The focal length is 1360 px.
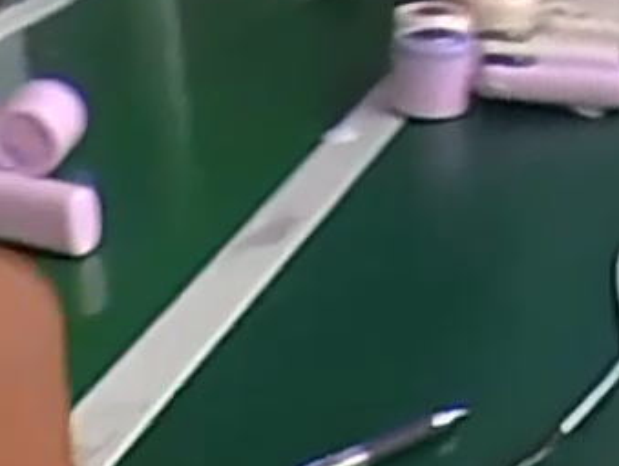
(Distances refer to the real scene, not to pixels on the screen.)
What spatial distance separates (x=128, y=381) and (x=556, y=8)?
21.01 inches

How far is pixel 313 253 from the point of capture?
79.6cm

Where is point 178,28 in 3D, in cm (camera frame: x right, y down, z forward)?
(-15.5, -24.2, 160.0)

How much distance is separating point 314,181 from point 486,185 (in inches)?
4.32

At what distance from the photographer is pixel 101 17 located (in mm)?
1443

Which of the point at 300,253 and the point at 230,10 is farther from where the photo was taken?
the point at 230,10

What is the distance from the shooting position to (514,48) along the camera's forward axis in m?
0.987

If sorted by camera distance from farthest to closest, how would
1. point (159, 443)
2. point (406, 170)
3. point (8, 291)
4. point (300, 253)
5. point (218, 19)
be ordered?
point (218, 19) > point (406, 170) > point (300, 253) > point (159, 443) > point (8, 291)

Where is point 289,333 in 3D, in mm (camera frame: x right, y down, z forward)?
(-11, 52, 710)

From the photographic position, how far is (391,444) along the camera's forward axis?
23.56 inches

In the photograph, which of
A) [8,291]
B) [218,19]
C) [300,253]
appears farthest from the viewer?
[218,19]

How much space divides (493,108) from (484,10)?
10.4cm

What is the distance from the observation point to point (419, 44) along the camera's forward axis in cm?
96.7

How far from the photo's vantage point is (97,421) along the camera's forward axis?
0.640 meters

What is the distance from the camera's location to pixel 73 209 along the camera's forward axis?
0.800 metres

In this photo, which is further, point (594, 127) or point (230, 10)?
point (230, 10)

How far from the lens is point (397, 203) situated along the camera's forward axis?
857 millimetres

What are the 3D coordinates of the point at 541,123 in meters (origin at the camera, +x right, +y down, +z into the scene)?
(0.159, -0.076, 0.954)

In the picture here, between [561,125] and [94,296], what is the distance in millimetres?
348

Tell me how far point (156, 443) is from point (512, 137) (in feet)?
1.315

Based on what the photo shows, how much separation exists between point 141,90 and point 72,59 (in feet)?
0.484

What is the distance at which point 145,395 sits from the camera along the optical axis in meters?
0.661

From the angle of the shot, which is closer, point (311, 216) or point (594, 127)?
point (311, 216)
